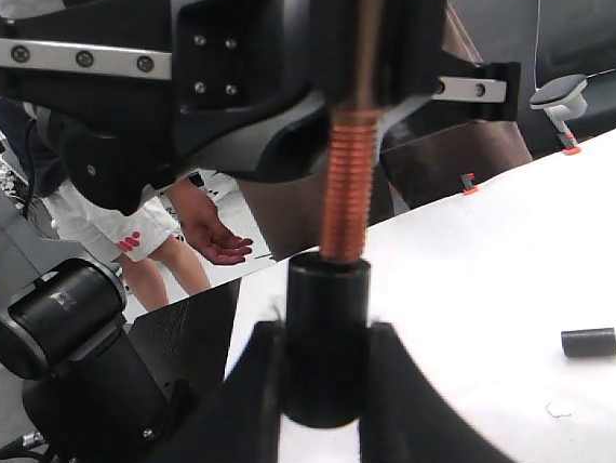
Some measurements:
nearer to lens (the black sleeve @ (324, 313) / point (217, 36)) = black sleeve @ (324, 313)
the stray sleeve @ (589, 343) observed depth (millimetres) = 353
depth order point (337, 378) vs point (202, 111) - farther = point (202, 111)
point (281, 127)/point (392, 315) closer to camera = point (281, 127)
nearer the camera, point (327, 38) or point (465, 398) = point (327, 38)
dist the black sleeve @ (324, 313) to point (392, 315) (millimetres) = 411
